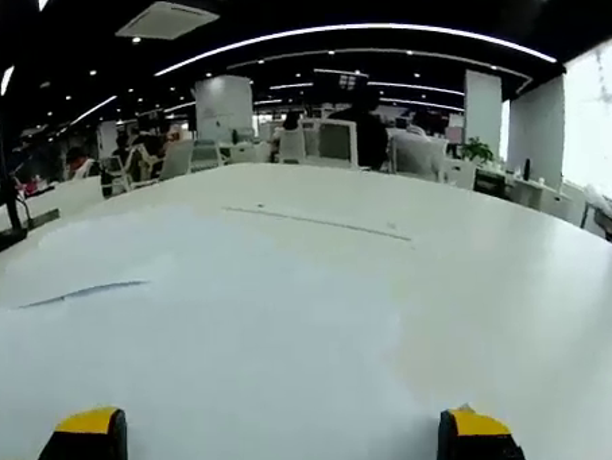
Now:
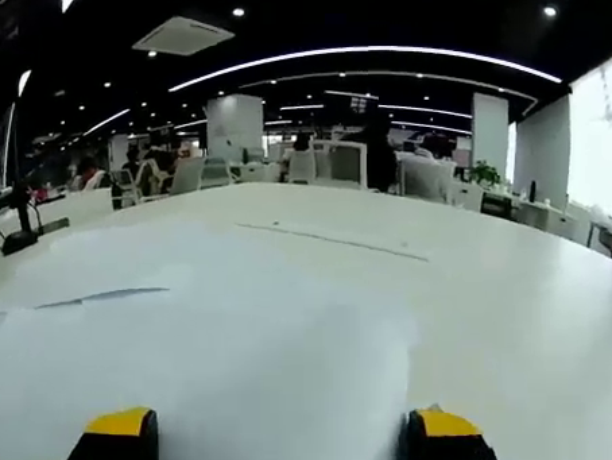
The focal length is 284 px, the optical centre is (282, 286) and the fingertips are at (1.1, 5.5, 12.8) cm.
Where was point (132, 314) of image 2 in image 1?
[118, 309]
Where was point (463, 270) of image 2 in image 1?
[452, 250]
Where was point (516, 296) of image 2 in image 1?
[511, 279]
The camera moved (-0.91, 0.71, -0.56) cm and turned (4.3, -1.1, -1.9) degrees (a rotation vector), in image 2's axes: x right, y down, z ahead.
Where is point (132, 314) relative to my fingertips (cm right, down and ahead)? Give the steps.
Match in image 1: (118, 309)
Lens distortion: noticeable, but triangulation still works here
With the camera's turn undone = (118, 309) rotated by (-4.3, 1.1, 1.9) degrees = (123, 325)
Disparity in y = 325 − 314 = 11 px
Pixels from centre = 325 − 286 = 39 px
Depth = (focal length × move down − pixels from centre × move ahead) ÷ disparity = (284 × 0.71 − 39 × (-0.56)) ÷ 11 = (201.64 − (-21.84)) ÷ 11 = 223.48 ÷ 11 = 20.3 cm
Right of the camera ≈ -11.8 cm
Down from the camera ≈ 2.3 cm
Offset = (right, down, depth) − fingertips = (-11.8, 2.3, 20.3) − (1.1, 5.5, 12.8) = (-12.9, -3.2, 7.5) cm
If I closed now, would that point be between the fingertips? no
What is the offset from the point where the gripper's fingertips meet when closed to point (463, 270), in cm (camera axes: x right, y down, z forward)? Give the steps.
Match in image 1: (452, 250)
Lens distortion: too large to triangulate
Estimated depth ≈ 28.2 cm
Right of the camera ≈ 21.0 cm
Down from the camera ≈ -1.9 cm
Offset = (right, down, depth) − fingertips = (21.0, -1.9, 28.2) − (1.1, 5.5, 12.8) = (19.9, -7.4, 15.4) cm
If I closed now, would that point be between the fingertips? no
